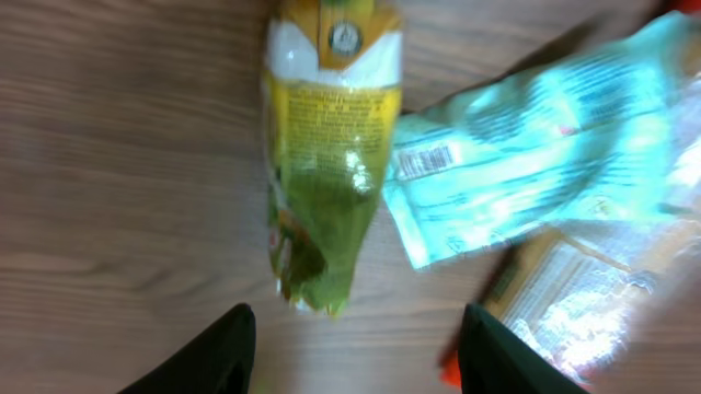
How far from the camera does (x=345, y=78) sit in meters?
0.114

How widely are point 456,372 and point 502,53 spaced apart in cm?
13.7

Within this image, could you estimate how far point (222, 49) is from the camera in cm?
15.9

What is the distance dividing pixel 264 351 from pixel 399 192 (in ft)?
0.557

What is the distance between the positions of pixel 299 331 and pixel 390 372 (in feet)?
0.270

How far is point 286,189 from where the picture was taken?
0.447 feet

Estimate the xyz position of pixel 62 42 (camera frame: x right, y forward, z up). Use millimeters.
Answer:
(-129, 157, 70)

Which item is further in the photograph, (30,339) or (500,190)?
(30,339)

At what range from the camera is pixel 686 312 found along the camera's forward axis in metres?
0.239

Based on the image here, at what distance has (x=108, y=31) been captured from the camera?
0.507 feet

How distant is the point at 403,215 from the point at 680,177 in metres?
0.117

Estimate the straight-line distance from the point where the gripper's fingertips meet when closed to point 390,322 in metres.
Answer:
0.162

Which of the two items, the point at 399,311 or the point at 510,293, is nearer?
the point at 510,293

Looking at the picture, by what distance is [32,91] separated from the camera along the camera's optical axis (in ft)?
0.549

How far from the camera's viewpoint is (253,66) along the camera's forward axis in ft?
0.532

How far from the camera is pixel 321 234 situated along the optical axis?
13.8 cm

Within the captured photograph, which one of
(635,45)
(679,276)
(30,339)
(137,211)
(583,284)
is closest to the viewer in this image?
(635,45)

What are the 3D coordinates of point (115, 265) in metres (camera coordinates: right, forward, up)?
(-0.149, 0.221, -0.042)

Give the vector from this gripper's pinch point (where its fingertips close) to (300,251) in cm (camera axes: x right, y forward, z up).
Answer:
(-2.1, 5.5, 1.1)

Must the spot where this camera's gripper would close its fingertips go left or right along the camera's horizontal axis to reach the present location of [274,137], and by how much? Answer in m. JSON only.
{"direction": "left", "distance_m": 0.027}

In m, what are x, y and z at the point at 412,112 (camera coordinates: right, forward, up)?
(0.029, 0.172, 0.042)

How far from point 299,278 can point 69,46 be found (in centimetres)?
14.6

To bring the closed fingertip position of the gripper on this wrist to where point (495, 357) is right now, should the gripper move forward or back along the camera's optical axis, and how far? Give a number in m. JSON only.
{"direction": "back", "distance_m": 0.028}

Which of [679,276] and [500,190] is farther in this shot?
[679,276]

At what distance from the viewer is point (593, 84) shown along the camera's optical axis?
134 millimetres

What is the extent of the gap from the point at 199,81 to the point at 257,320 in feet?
0.527

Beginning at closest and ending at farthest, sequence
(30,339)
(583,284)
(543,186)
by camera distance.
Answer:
(543,186) < (583,284) < (30,339)
